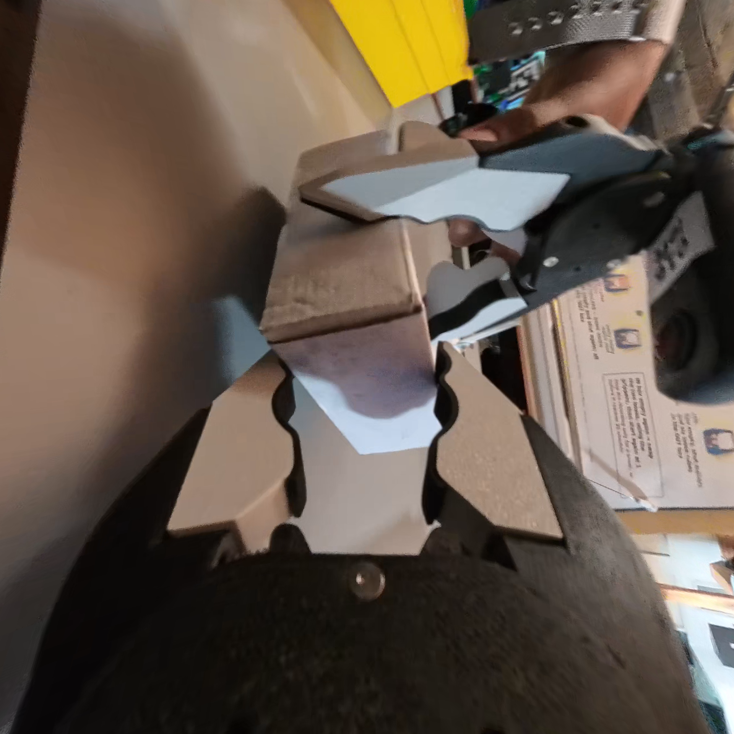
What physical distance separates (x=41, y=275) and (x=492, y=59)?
251 millimetres

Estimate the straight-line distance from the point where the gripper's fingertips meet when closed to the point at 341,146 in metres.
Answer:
0.101

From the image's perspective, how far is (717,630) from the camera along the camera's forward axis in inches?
183.04

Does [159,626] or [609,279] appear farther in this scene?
[609,279]

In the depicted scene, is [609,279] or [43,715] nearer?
[43,715]

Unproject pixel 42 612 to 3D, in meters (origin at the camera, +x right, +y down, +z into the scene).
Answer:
(-0.094, 0.071, 0.090)

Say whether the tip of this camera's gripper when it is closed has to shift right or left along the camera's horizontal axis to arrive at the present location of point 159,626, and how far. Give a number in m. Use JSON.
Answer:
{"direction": "left", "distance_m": 0.030}

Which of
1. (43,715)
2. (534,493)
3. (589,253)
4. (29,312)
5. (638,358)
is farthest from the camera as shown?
(638,358)

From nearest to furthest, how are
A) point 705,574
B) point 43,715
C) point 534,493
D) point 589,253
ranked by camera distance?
point 43,715 → point 534,493 → point 589,253 → point 705,574

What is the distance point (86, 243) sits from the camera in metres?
0.110

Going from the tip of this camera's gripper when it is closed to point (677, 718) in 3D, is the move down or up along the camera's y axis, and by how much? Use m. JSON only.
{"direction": "down", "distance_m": 0.060}

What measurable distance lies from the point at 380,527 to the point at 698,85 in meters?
7.568

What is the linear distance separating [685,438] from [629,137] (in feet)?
1.112

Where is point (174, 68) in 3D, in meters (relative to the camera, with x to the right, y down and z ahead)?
(-0.093, -0.144, 0.148)

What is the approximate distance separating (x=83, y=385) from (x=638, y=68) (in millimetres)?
286

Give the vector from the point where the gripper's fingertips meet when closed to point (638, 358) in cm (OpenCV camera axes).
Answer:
(28.9, 0.5, 17.5)

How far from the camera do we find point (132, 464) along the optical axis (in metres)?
0.113

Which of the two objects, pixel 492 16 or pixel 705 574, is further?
pixel 705 574

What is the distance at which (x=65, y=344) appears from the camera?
101 mm

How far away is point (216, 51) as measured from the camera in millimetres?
171

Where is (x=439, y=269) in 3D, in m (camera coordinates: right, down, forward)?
(0.054, -0.073, 0.231)

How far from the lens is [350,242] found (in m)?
0.114

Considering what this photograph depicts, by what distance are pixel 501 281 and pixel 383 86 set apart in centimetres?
36.5

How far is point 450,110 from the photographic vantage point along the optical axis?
0.812m

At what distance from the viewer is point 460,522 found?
0.069 m

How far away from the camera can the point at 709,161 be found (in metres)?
0.126

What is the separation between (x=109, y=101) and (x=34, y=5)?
29mm
